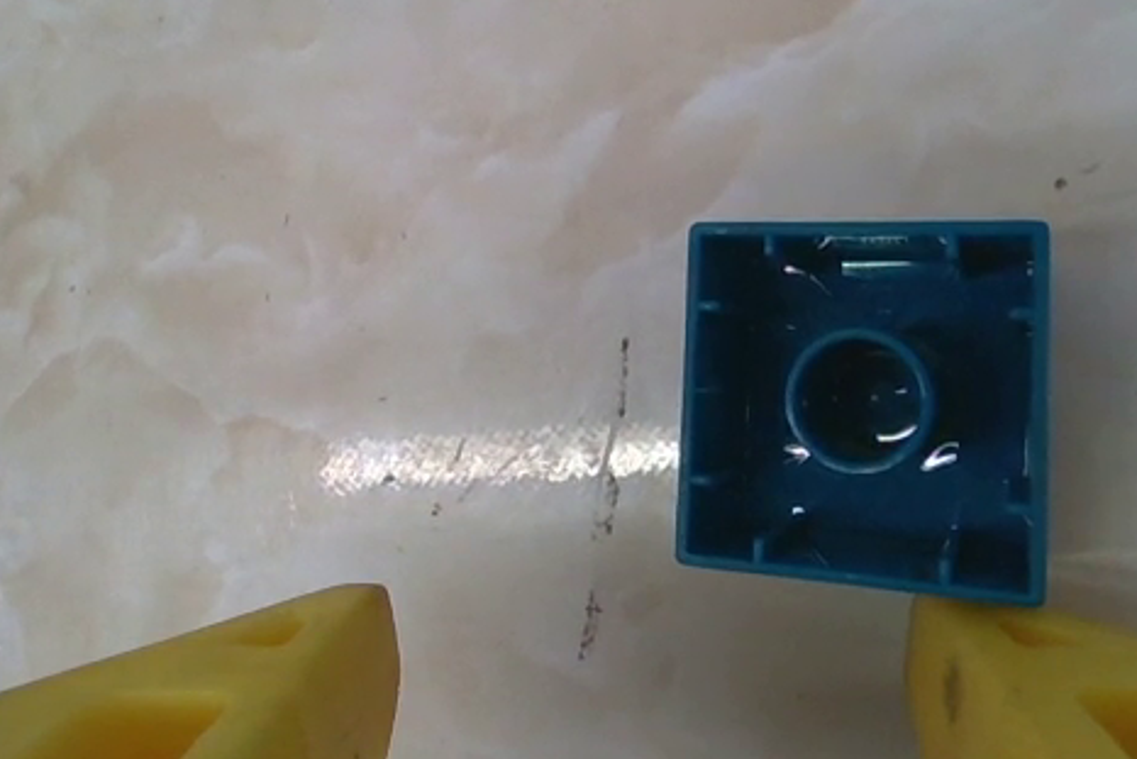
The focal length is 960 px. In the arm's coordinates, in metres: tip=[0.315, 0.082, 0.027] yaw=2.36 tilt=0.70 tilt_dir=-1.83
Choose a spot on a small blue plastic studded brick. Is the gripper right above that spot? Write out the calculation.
Small blue plastic studded brick: at (796, 455)
Going straight down, the gripper lands at: (712, 601)
Offset right in the picture ≈ 0.013 m
Offset up in the picture ≈ 0.017 m
Picture right, in the arm's axes = (cos(yaw), sin(yaw)) = (cos(2.36), sin(2.36)) = (-0.710, 0.704)
Picture up, in the arm's axes = (-sin(yaw), cos(yaw)) = (-0.704, -0.710)
Move = offset right × picture right + offset up × picture up = 0.013 × (-0.710, 0.704) + 0.017 × (-0.704, -0.710) = (-0.021, -0.003) m
Goal = tip + move = (0.315, 0.082) + (-0.021, -0.003) = (0.294, 0.079) m
Length of the move = √((-0.021)² + (-0.003)²) = 0.021 m
Lined up (within 0.02 m)? 0.021 ≥ 0.02, so no
